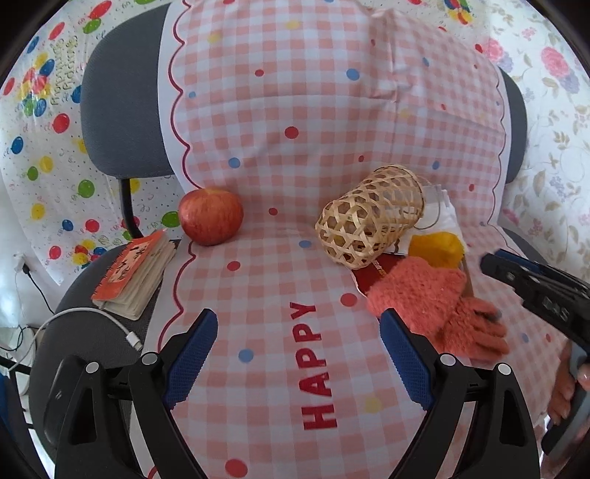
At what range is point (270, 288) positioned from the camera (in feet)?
0.71

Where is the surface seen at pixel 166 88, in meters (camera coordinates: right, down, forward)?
(-0.153, -0.190, 0.182)

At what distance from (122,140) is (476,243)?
21.79 inches

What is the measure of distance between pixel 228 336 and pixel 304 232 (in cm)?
16.4

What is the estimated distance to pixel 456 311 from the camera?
0.17 meters

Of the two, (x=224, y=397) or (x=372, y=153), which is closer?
(x=224, y=397)

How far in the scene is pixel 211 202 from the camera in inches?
9.59

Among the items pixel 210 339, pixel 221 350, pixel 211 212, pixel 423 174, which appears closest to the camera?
pixel 210 339

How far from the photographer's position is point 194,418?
0.12m

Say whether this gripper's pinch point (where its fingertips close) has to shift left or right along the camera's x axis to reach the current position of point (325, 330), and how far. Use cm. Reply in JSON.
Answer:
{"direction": "right", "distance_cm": 2.4}

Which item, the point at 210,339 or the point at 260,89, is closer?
the point at 210,339

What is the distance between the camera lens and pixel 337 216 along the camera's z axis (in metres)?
0.19

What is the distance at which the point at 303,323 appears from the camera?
18.6 centimetres

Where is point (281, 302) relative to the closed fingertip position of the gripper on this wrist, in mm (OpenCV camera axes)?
(-14, 12, 73)

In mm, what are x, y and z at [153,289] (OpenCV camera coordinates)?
(-153, 41, 205)

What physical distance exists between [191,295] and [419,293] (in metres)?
0.21

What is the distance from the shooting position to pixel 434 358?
0.07m

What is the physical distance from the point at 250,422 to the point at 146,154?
30.8cm

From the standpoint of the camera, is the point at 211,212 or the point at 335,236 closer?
the point at 335,236

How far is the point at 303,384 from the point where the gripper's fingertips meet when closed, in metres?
0.06

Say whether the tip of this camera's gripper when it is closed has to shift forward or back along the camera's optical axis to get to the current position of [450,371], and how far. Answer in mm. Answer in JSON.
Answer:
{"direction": "back", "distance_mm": 72}

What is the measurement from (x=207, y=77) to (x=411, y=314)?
12.15 inches

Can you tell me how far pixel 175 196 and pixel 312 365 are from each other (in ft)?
1.39

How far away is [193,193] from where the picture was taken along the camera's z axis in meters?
0.25

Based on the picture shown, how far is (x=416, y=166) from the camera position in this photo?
281 mm

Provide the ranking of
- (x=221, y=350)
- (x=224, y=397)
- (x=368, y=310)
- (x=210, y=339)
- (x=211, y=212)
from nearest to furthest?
(x=210, y=339)
(x=224, y=397)
(x=221, y=350)
(x=368, y=310)
(x=211, y=212)

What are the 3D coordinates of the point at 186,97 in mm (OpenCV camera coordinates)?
(-127, -176, 193)
